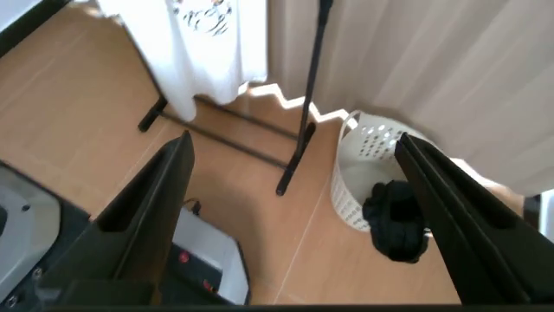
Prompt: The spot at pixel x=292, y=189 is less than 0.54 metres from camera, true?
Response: no

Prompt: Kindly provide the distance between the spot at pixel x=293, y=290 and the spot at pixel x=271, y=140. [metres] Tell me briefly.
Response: Somewhere around 0.68 metres.

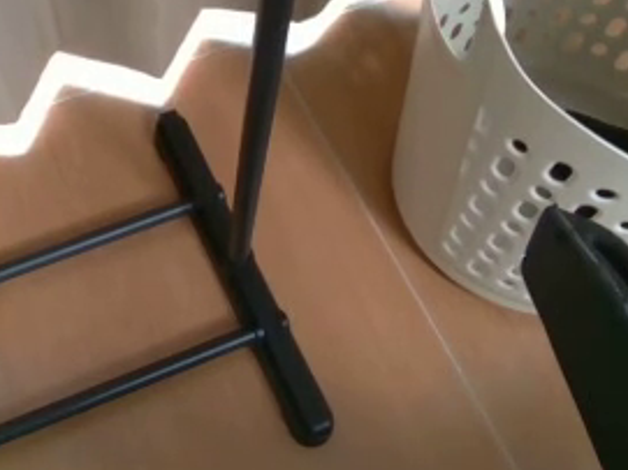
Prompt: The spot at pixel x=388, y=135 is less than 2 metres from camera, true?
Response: yes

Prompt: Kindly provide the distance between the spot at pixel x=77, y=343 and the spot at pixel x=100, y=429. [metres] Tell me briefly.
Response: Somewhere around 0.09 metres.

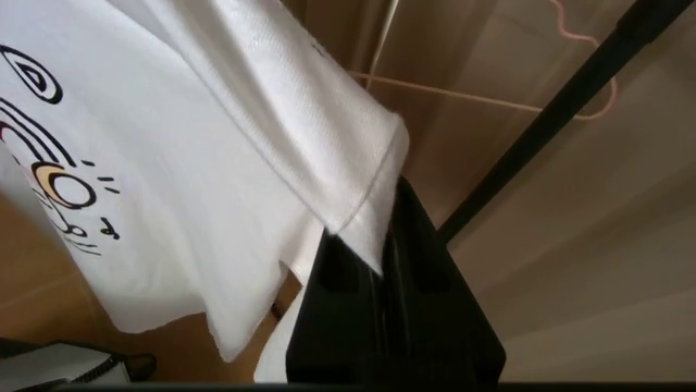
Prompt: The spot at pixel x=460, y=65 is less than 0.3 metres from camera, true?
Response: no

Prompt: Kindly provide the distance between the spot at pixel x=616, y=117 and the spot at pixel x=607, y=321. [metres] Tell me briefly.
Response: Somewhere around 0.40 metres.

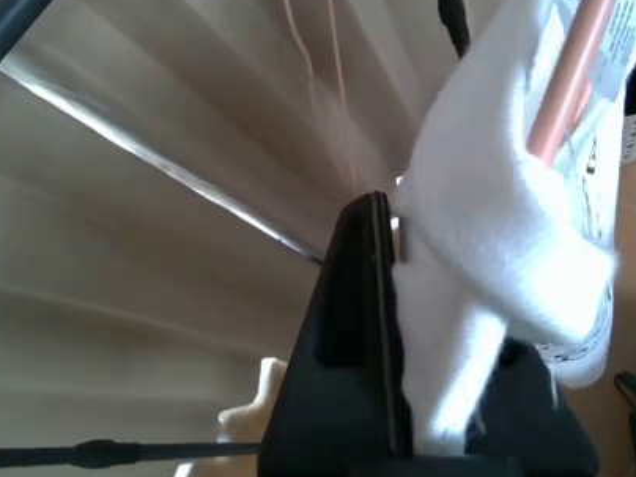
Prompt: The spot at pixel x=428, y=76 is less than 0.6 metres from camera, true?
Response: no

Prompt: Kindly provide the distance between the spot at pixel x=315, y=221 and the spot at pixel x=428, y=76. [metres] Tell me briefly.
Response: Somewhere around 0.46 metres.

